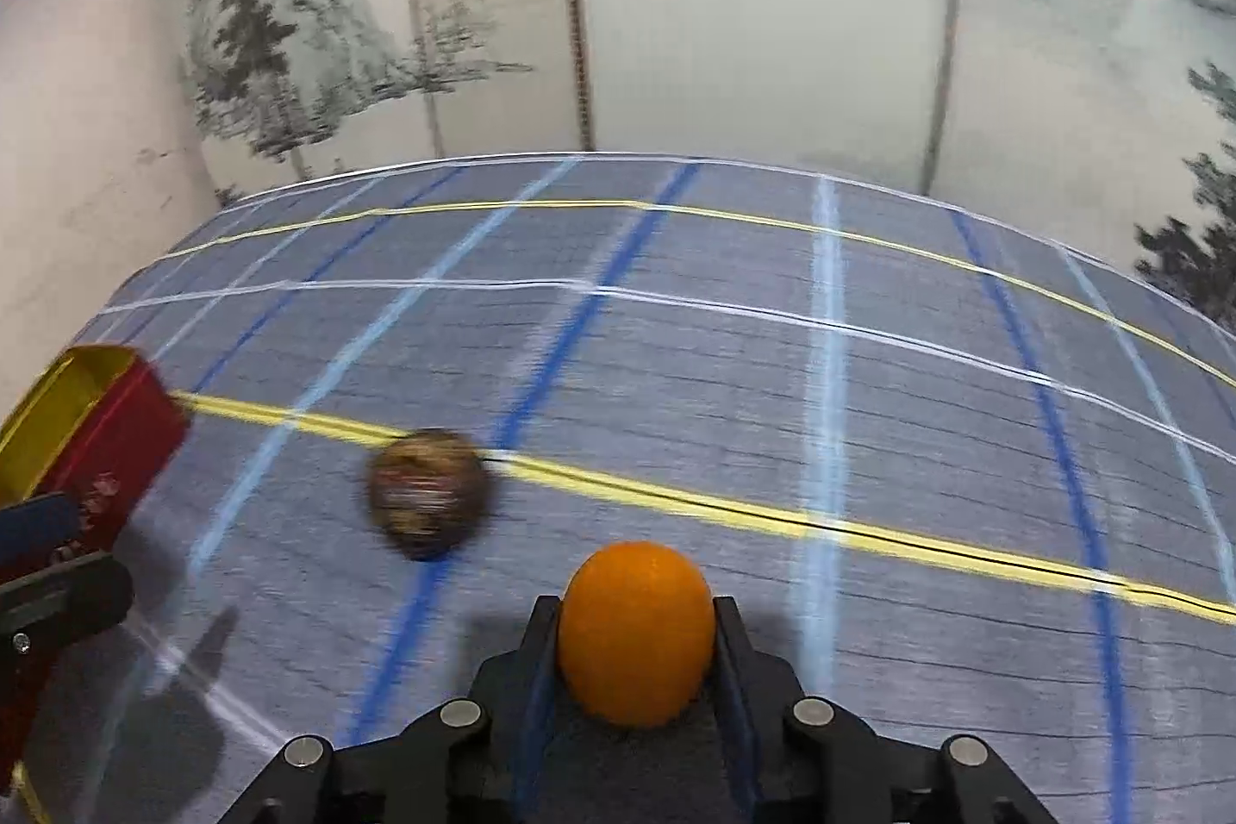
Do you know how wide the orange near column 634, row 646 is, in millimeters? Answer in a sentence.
The orange near column 634, row 646 is approximately 31 mm in width.
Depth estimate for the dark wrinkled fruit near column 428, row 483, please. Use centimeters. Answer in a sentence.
The dark wrinkled fruit near column 428, row 483 is at a depth of 13.5 cm.
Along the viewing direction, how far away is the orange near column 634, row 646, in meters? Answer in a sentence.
In camera coordinates, the orange near column 634, row 646 has a depth of 0.096 m.
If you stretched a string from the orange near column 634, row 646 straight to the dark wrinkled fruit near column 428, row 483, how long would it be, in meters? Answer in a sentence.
A straight line from the orange near column 634, row 646 to the dark wrinkled fruit near column 428, row 483 would be 0.073 m long.
